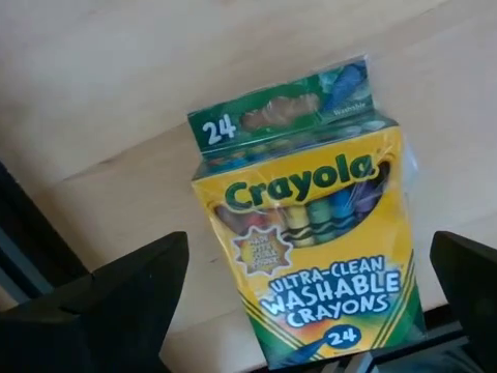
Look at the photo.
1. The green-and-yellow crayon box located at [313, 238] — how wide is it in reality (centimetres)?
7.0 centimetres
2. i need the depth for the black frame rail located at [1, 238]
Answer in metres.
0.142 metres
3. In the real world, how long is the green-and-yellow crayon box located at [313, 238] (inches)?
4.7 inches
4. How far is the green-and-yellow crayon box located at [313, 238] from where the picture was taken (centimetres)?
12.7 centimetres
